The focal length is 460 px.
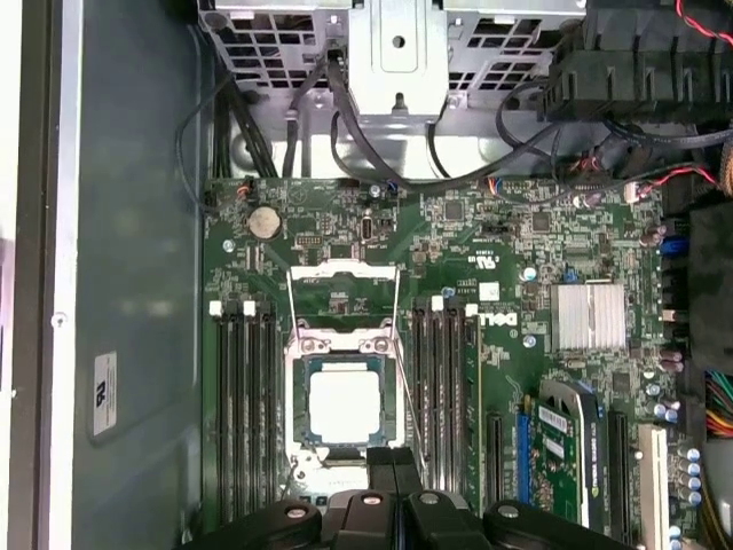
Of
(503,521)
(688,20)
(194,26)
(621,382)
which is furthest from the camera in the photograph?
(621,382)

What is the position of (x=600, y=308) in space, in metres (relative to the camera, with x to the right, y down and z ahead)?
(0.152, 0.019, 0.291)

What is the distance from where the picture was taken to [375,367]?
0.287 meters

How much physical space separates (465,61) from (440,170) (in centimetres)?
6.7

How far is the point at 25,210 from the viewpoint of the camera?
141 mm

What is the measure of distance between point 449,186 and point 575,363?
141 millimetres

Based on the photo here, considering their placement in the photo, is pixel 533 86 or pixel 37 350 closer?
pixel 37 350

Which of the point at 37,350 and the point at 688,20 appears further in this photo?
the point at 688,20

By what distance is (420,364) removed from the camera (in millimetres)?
288

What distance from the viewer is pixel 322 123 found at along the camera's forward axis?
1.020 ft

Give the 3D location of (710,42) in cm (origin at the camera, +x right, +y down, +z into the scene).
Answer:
(17.7, -12.1, 23.0)

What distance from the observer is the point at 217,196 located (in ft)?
0.964

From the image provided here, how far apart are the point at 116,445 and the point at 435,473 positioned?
18.8 centimetres

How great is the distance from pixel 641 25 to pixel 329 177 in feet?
0.629

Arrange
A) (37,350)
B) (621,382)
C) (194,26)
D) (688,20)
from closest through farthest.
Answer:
1. (37,350)
2. (688,20)
3. (194,26)
4. (621,382)

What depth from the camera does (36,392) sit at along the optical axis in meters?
0.139

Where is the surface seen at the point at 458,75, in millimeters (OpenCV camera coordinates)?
(60, -130, 287)

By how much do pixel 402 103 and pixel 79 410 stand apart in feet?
0.612

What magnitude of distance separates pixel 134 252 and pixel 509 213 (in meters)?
0.223

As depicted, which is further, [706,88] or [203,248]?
[203,248]

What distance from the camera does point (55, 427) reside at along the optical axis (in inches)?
5.51

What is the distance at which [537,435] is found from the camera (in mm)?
269

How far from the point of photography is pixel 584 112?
0.798 feet
